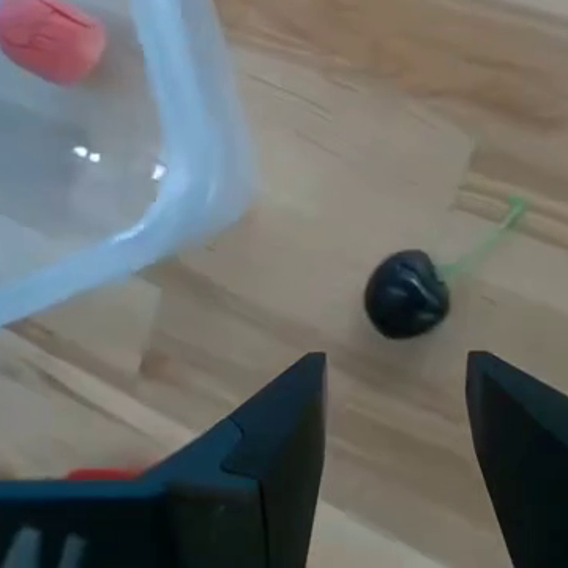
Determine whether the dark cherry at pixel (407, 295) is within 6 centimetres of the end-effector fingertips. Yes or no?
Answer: yes
